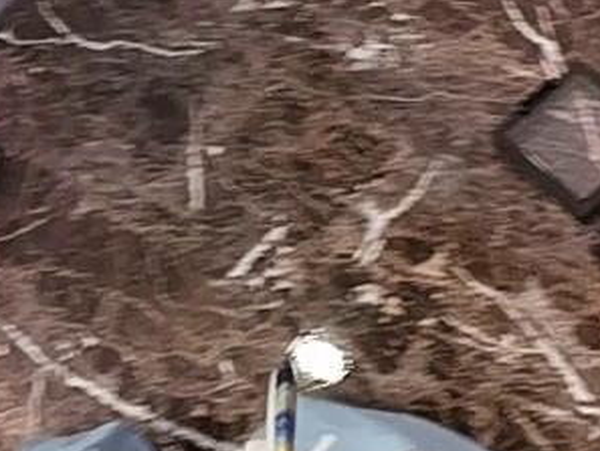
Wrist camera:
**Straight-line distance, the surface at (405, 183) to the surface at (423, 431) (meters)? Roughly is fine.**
0.14 meters

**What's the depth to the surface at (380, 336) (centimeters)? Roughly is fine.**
33 centimeters

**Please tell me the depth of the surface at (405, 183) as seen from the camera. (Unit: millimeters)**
368 millimeters

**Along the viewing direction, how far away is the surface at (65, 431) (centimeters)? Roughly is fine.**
37 centimeters

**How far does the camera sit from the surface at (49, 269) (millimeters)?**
428 millimeters

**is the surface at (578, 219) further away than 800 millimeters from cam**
no

